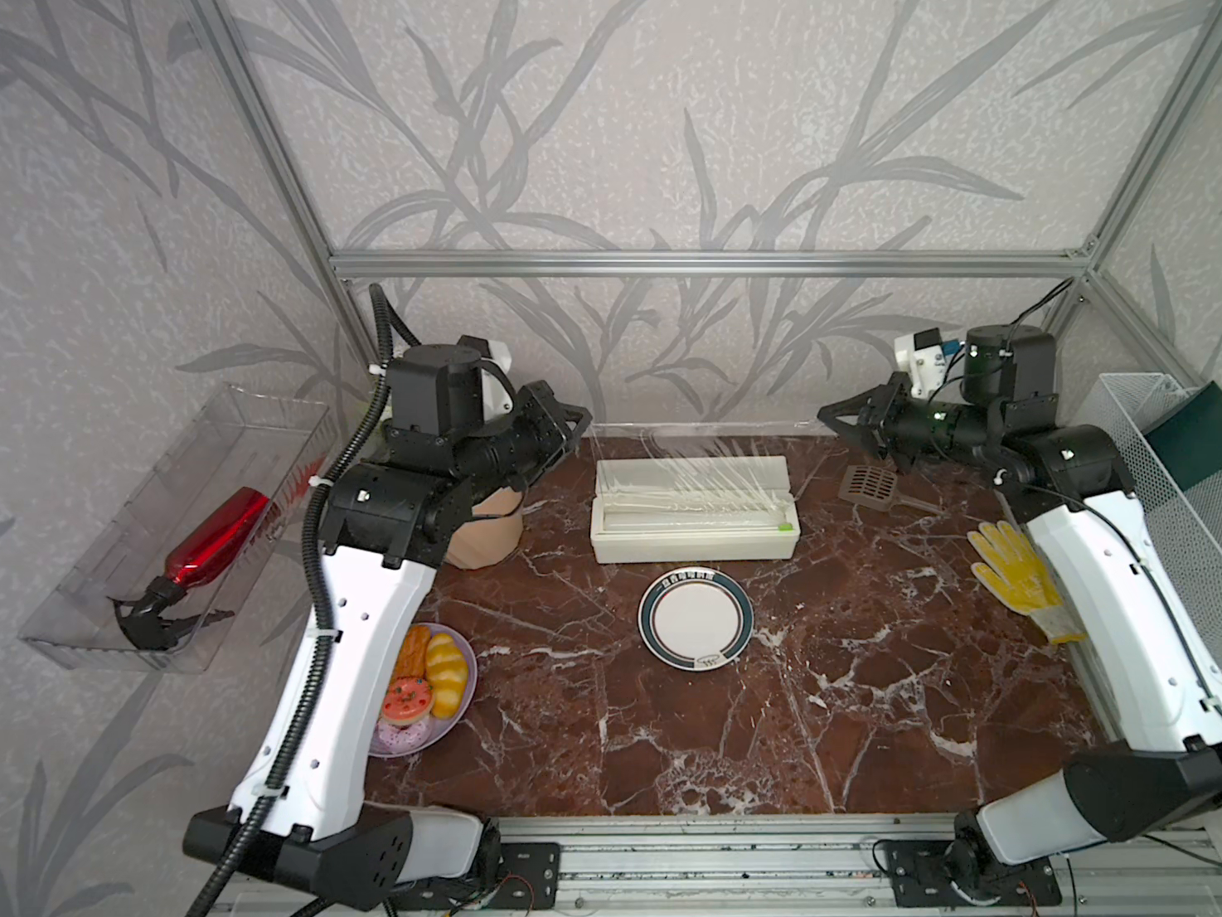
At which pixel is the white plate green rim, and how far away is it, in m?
(696, 618), 0.975 m
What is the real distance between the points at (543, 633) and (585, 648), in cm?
7.3
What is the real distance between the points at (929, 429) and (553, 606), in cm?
65.9
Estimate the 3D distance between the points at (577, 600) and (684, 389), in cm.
45.7
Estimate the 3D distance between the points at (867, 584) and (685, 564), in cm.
30.9
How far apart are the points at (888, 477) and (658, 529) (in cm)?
45.6
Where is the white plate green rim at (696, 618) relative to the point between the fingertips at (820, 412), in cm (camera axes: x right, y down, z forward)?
-12.8, 28.9, 29.4
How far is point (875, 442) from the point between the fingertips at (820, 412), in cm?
9.4
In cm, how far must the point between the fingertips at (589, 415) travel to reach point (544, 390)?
9.6
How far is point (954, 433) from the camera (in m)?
0.56
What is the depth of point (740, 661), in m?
0.94
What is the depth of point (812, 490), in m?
1.15
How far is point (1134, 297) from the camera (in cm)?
90.1
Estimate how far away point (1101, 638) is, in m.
0.46
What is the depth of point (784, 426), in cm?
66.9
